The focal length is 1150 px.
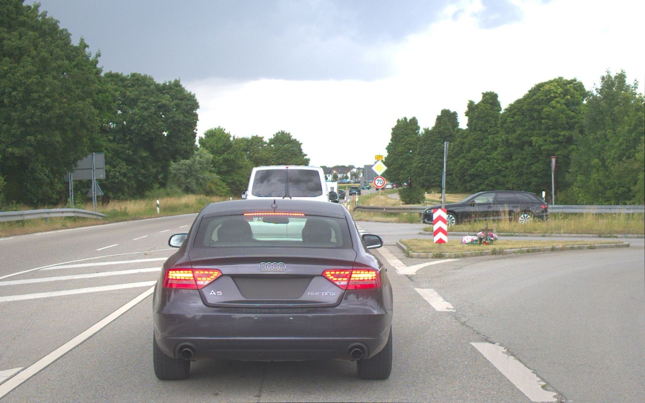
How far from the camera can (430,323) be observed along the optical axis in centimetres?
1287

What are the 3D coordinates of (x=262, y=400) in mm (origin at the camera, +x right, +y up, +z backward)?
(-410, -1434, -8167)

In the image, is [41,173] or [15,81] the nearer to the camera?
[15,81]

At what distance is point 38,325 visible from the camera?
12.6 metres

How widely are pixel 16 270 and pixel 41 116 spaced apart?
29.7 metres

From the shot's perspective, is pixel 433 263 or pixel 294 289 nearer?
pixel 294 289

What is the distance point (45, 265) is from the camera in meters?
21.7

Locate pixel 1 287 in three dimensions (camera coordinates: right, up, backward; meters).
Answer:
(-4.73, -1.33, -17.06)

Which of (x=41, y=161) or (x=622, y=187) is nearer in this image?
(x=41, y=161)

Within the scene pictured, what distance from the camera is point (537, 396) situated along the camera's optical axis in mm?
8372

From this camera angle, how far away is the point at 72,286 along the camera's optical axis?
679 inches

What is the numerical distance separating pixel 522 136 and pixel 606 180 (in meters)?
13.0

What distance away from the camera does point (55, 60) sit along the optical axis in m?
50.4

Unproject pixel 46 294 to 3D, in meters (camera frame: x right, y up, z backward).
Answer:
(-3.82, -1.35, -16.06)

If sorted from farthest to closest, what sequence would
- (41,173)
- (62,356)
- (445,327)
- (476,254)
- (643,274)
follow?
(41,173) → (476,254) → (643,274) → (445,327) → (62,356)

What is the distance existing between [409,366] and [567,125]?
69.1 meters

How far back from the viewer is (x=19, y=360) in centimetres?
1002

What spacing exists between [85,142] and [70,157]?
42.3 inches

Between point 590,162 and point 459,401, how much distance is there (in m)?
64.6

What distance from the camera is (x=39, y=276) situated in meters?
19.2

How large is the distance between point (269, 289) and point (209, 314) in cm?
44

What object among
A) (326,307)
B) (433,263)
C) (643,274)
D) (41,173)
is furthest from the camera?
(41,173)

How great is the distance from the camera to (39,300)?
15.2 metres
